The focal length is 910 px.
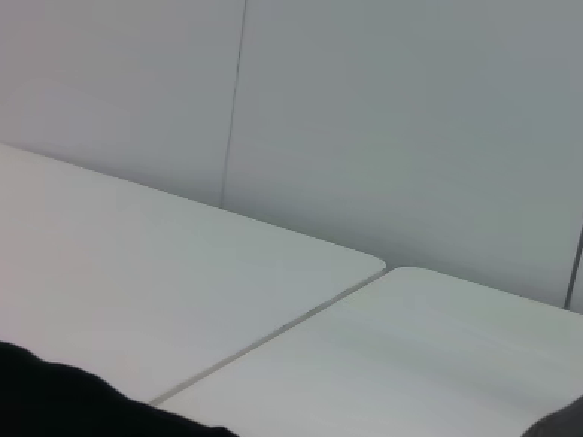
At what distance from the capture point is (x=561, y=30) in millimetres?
793

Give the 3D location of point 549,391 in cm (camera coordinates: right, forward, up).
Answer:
(18.3, 64.4, -12.3)

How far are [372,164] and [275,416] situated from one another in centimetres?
39.0

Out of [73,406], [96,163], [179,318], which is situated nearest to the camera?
[73,406]

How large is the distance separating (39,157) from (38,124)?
40 mm

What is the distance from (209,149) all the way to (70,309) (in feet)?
1.126

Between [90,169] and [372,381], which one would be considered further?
[90,169]

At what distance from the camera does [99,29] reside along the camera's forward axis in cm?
98.9

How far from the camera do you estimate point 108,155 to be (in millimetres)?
1018

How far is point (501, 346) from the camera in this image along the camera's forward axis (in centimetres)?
71.0

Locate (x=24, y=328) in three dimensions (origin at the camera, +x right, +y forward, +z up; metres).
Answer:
(-0.178, 0.618, -0.073)

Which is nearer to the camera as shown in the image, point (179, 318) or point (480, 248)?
point (179, 318)

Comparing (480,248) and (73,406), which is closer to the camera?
(73,406)

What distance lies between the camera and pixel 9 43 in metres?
1.040

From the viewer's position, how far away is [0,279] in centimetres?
68.9

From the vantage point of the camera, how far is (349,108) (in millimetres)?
890

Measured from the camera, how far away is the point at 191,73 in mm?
954

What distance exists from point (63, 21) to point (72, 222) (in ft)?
0.923

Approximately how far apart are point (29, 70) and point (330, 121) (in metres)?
0.368

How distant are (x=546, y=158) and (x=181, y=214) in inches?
14.09

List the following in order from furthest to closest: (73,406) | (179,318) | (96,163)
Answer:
(96,163) > (179,318) > (73,406)

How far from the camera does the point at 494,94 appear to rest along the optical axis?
82.9 cm

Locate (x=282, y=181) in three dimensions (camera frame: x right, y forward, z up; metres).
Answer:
(-0.009, 0.937, 0.039)
